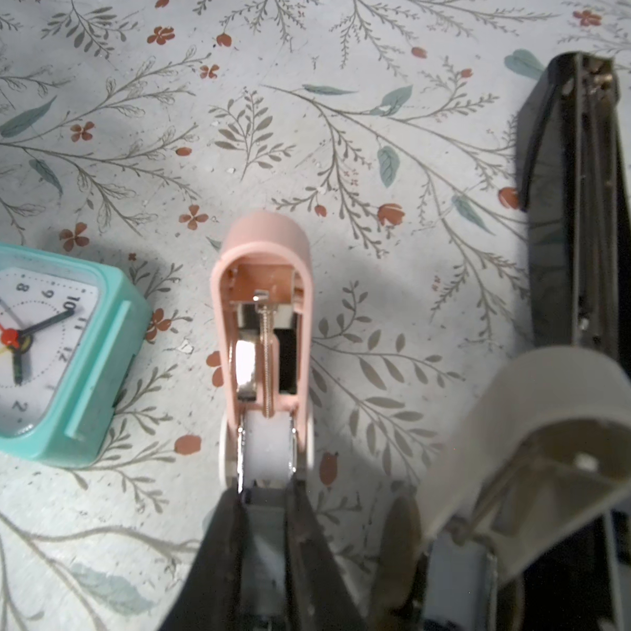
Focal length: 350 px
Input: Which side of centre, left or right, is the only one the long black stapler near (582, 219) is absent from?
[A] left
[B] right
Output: A
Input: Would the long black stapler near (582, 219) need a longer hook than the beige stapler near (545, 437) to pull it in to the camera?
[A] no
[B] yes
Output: B
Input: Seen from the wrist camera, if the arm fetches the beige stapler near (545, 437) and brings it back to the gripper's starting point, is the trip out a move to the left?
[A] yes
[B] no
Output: B
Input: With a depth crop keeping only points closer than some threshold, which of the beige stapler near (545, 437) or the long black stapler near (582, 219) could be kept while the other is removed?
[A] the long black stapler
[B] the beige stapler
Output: B
